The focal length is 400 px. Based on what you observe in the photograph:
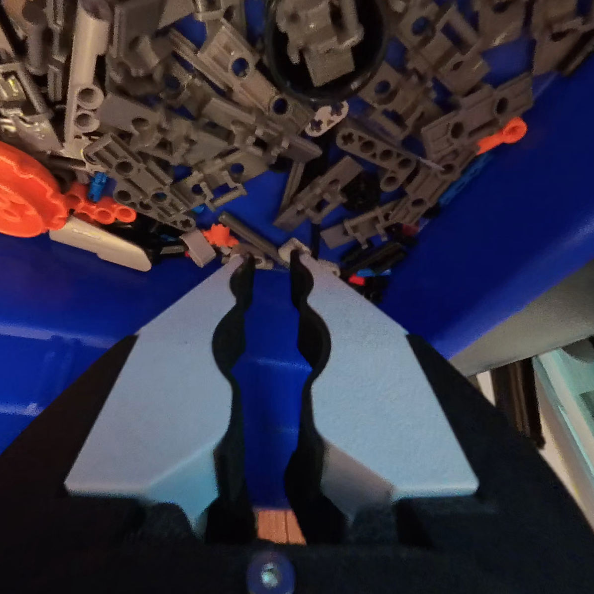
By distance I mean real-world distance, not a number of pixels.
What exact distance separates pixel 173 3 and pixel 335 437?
0.345ft

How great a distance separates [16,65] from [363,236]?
0.128 meters

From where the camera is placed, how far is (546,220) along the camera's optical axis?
12.7 centimetres

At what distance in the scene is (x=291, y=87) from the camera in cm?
10.8

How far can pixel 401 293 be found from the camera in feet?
0.604

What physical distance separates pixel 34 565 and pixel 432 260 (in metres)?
0.157

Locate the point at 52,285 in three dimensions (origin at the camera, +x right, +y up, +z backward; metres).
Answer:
(-0.090, 0.004, -0.142)

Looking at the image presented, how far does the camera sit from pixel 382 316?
0.102 meters

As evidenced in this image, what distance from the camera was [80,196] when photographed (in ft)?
0.459

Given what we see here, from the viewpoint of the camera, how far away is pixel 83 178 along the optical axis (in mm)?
137

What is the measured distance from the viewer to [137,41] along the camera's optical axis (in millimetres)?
99

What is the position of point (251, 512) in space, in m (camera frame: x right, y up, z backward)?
(-0.014, -0.067, -0.123)

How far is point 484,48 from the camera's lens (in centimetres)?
11.9

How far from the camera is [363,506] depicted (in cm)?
6.8

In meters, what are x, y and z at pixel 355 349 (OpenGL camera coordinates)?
(0.013, -0.012, -0.091)
